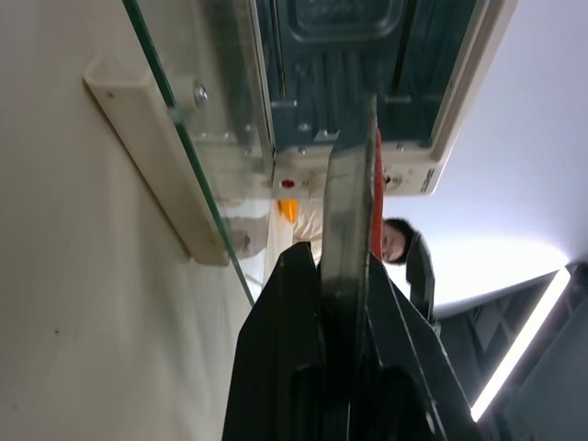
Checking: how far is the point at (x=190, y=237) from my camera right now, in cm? 18.2 cm.
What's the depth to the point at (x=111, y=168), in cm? Around 12.7 cm.
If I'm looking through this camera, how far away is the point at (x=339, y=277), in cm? Approximately 6.6 cm.
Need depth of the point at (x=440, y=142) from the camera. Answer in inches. Depth: 12.8 in.
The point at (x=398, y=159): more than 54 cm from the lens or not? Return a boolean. False
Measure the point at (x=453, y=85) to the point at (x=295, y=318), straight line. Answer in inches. It comes to 11.6 in.
